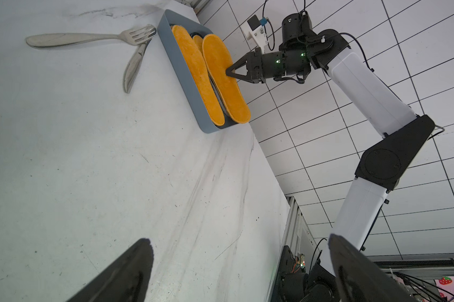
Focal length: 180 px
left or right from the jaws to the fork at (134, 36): left
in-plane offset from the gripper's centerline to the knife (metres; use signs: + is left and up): 0.179, 0.058
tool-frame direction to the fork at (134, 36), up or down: up
